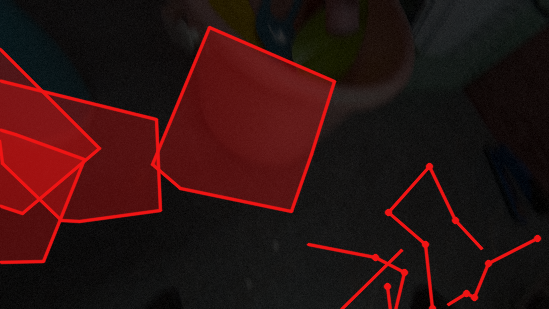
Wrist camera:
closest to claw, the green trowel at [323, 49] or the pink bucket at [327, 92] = pink bucket
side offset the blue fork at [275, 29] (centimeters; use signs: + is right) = -2.5
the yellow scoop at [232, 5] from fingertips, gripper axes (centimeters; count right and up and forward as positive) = (-6.8, +11.2, +23.9)
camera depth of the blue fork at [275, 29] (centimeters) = 28.9
